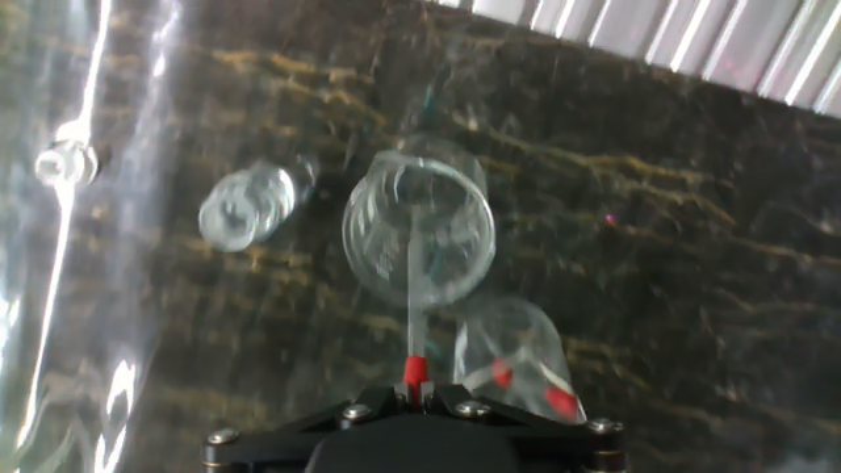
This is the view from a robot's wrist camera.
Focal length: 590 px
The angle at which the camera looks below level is 69 deg.
